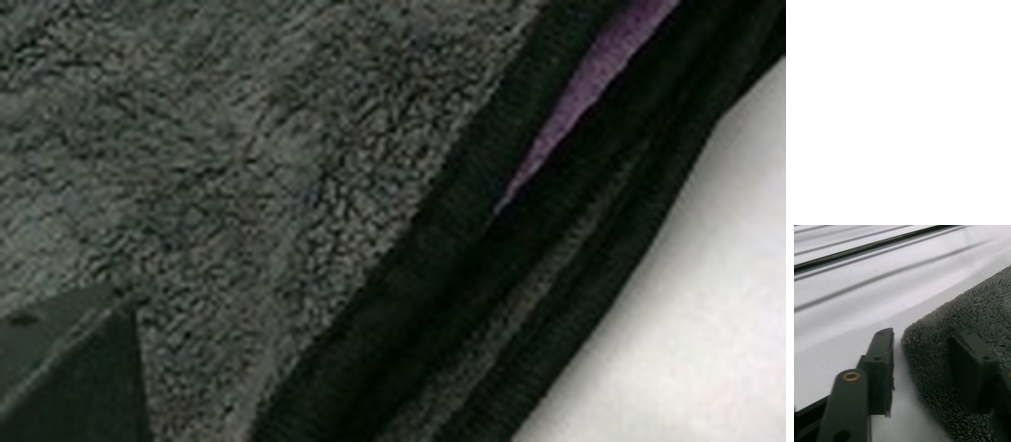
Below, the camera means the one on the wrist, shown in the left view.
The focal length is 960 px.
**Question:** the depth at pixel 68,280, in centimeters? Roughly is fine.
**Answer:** 16 cm

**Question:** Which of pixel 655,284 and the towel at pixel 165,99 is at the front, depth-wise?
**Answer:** Pixel 655,284

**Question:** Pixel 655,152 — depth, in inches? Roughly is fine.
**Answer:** 6 in

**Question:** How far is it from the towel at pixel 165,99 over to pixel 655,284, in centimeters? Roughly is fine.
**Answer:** 9 cm

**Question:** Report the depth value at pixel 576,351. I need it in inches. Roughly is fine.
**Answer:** 6 in

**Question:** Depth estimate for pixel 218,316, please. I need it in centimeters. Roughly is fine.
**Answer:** 15 cm

